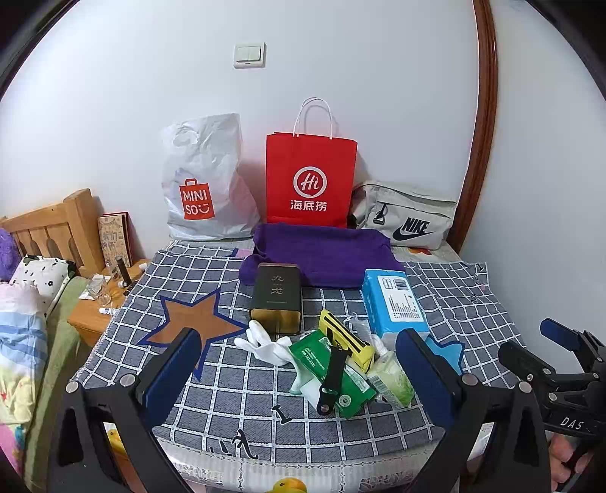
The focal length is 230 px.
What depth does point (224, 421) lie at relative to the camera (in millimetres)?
242

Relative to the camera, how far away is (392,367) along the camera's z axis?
279 millimetres

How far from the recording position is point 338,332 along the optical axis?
1.042ft

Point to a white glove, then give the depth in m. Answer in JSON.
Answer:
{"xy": [265, 345], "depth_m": 0.303}

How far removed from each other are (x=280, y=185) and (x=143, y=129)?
0.516 meters

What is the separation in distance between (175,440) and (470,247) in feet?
3.324

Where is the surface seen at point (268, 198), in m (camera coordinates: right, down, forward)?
(-0.081, -0.175, 0.602)

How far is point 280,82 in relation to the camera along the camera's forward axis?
51.2cm

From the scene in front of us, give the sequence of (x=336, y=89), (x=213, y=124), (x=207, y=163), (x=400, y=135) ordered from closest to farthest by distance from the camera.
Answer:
1. (x=213, y=124)
2. (x=207, y=163)
3. (x=336, y=89)
4. (x=400, y=135)

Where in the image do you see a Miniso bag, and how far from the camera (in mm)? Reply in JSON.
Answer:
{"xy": [205, 182], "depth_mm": 474}

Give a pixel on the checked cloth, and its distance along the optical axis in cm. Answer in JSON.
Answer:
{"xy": [212, 273], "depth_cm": 49.1}

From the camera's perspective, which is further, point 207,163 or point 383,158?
point 383,158

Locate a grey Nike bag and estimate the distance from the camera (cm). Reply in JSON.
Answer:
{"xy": [409, 220], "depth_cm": 61.1}

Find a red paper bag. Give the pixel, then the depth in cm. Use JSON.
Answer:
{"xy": [311, 178], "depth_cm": 56.8}

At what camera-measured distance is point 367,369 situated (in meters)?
0.287

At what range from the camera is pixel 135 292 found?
40.0 centimetres

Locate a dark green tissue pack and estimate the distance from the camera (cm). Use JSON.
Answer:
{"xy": [310, 352], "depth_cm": 29.0}

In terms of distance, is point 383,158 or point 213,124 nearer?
point 213,124

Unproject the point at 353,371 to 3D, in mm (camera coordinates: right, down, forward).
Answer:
(72, 143, 282)

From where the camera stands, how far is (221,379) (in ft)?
0.974

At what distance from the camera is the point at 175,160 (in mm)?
446

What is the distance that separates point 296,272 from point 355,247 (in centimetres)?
25.7

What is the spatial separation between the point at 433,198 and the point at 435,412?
69.6cm
